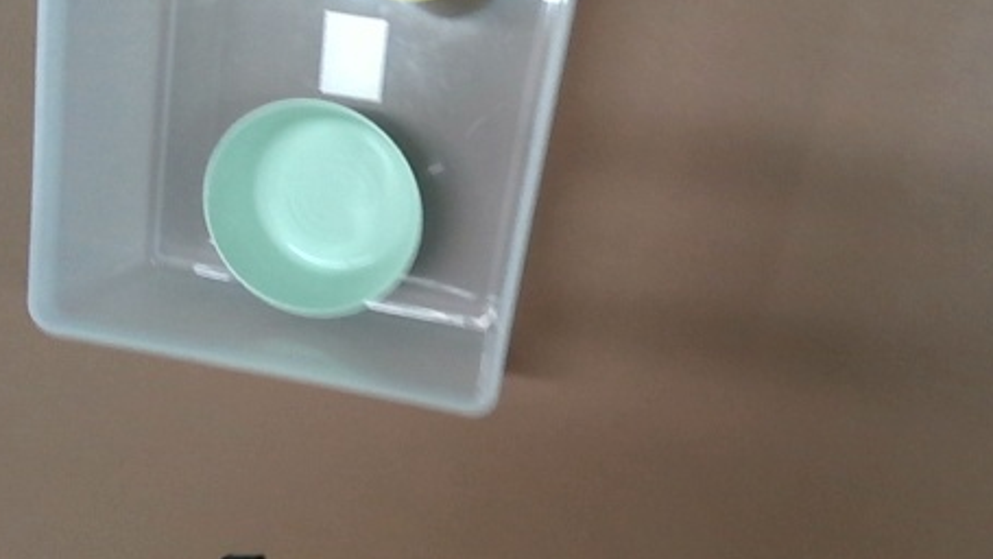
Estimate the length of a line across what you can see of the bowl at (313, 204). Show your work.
Physical size ≈ 12.3 cm
Edge pixels: (254, 112), (370, 300)
Size in the image = sqrt((370 - 254)^2 + (300 - 112)^2) = 221 px
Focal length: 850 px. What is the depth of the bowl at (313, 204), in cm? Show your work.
Depth = focal length * physical size / size in the image = 850 * 12.3 / 221 = 47.3 cm
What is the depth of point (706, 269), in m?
0.517
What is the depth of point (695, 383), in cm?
53.8
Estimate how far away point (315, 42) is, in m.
0.483
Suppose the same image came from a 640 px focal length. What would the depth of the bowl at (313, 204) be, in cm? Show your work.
Depth = focal length * physical size / size in the image = 640 * 12.3 / 221 = 35.6 cm
